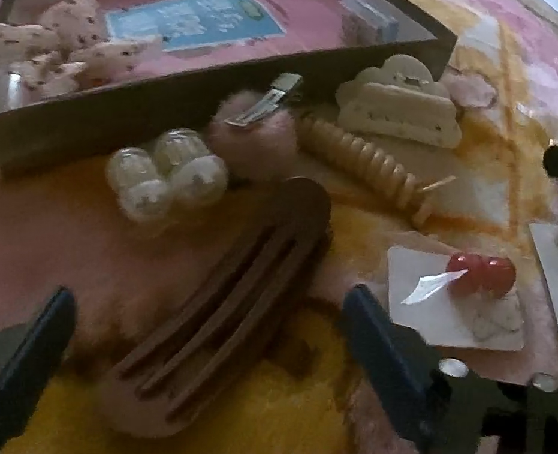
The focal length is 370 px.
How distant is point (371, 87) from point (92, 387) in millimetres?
181

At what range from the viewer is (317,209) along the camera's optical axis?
13.2 cm

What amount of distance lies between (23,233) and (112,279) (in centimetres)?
4.9

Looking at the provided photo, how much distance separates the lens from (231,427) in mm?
106

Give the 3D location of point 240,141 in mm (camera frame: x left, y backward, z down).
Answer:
(15, -141, -33)

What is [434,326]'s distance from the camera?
12.4cm

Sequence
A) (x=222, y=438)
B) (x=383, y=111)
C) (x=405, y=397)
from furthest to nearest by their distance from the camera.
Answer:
(x=383, y=111) → (x=222, y=438) → (x=405, y=397)

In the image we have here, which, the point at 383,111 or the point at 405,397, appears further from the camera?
the point at 383,111

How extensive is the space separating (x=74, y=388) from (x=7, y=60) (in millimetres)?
171

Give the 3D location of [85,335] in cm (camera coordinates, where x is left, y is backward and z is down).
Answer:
(6.6, -11.3, 4.0)

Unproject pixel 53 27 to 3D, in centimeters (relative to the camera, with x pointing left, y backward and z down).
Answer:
(13.5, -17.2, -12.3)

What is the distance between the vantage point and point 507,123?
0.777ft

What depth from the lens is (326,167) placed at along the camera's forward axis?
0.175 m

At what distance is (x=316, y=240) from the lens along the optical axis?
5.17 inches

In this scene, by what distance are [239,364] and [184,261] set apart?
46 mm

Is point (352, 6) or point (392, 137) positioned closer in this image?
point (392, 137)

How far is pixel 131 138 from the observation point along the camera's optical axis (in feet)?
0.533

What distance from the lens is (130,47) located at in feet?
0.564

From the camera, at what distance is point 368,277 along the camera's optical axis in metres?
0.143

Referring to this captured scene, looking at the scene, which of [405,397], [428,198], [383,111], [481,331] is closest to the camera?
[405,397]

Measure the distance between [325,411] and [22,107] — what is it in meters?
0.164

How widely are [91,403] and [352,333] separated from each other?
8.6 centimetres

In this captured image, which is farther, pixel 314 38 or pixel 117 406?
pixel 314 38
